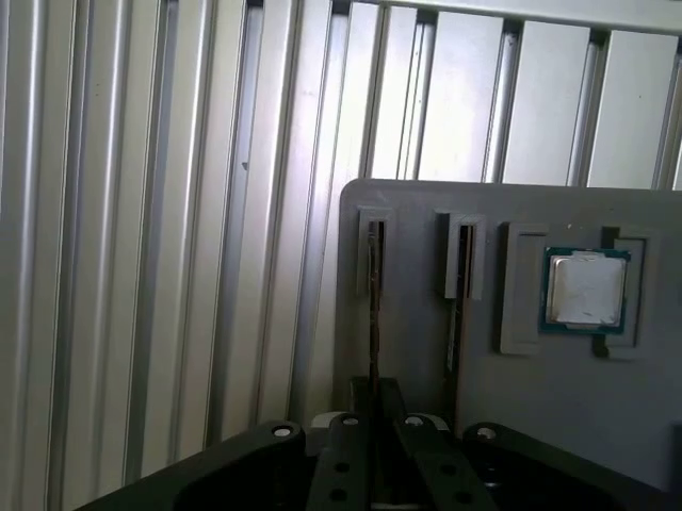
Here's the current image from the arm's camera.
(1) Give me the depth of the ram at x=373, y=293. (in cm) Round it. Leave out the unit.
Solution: 18
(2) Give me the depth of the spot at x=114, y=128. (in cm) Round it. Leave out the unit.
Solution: 19
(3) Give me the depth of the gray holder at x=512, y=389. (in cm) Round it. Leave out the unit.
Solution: 19
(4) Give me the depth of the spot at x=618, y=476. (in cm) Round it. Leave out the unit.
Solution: 8
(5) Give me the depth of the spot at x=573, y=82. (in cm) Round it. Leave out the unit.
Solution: 19
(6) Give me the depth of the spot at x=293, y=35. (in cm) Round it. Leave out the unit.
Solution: 19
